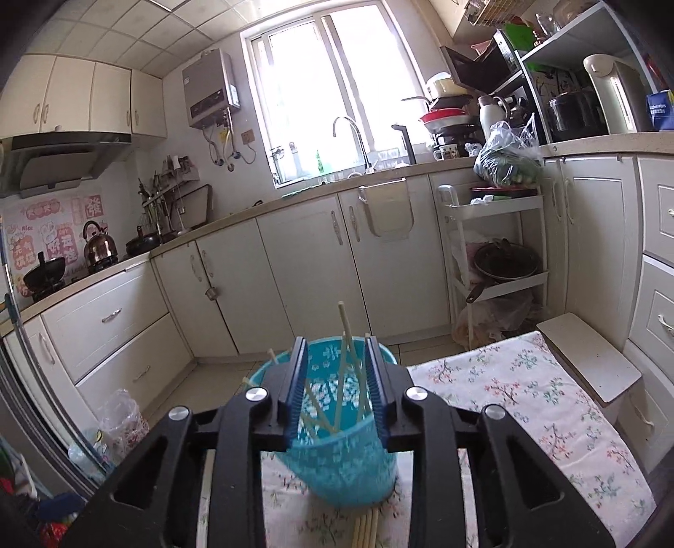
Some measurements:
Q: Is the spot at [367, 503] at a shallower depth than the spot at [205, 261]? Answer yes or no.
A: Yes
Q: Could you estimate how far the spot at [180, 351] is from the camera? Round it.
A: 1.3m
Q: the spot at [495, 325] vs the spot at [249, 350], which is further away
A: The spot at [249, 350]
